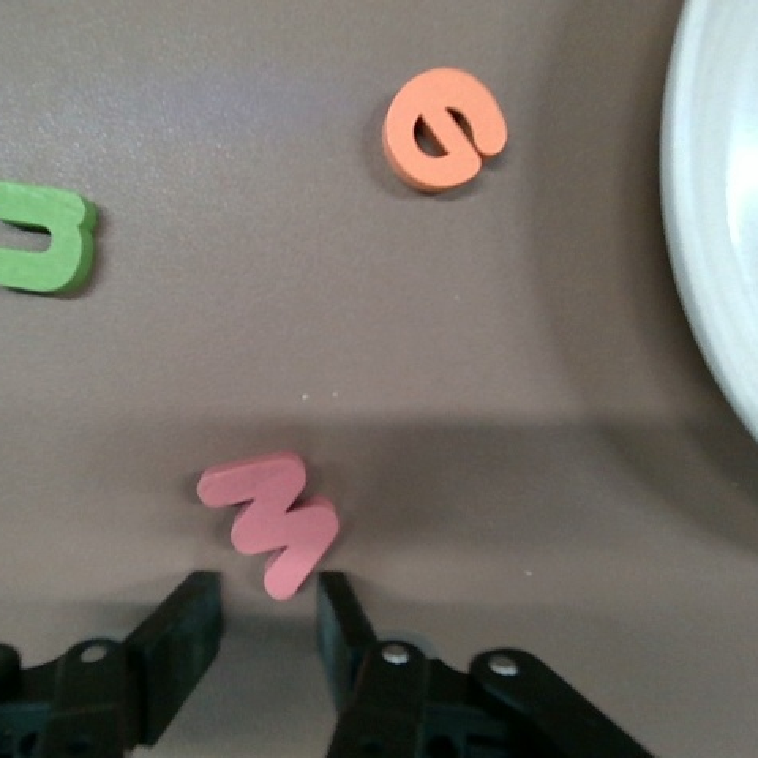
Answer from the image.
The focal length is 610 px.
In the eye-in-hand camera, how far vertically is the plate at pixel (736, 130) from the gripper's approach line, in cm?
11.8 cm up
Checking alignment with the plate: does the arm go left or right?
right
From where this photo was taken, how far away is the plate, in cm?
about 13.4 cm
